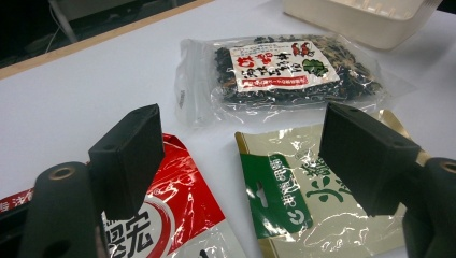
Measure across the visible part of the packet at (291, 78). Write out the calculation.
True size ≈ 26.9 cm
Endpoints: (175, 83), (381, 75)
Size in pixels = sqrt((381 - 175)^2 + (83 - 75)^2) = 206 px
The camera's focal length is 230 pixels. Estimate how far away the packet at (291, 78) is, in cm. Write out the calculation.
Distance = focal length * true size / size in pixels = 230 * 26.9 / 206 = 30.0 cm
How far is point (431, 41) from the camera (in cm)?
37.4
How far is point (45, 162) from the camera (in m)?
0.231
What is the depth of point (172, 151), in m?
0.209
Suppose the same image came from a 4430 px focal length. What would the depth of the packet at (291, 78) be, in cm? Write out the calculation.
Distance = focal length * true size / size in pixels = 4430 * 26.9 / 206 = 578.5 cm
